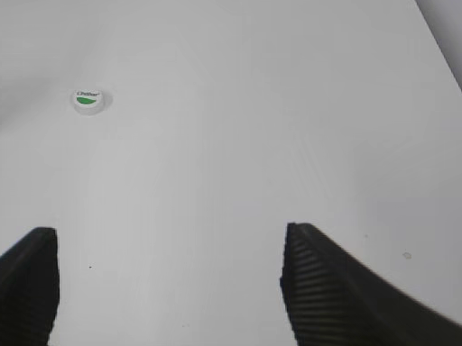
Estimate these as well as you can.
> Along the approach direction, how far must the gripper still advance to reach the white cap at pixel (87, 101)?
Around 338 millimeters to go.
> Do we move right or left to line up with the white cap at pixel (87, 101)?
Left, no doubt.
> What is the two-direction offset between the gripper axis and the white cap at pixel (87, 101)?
Move 80 millimeters left and 52 millimeters down.
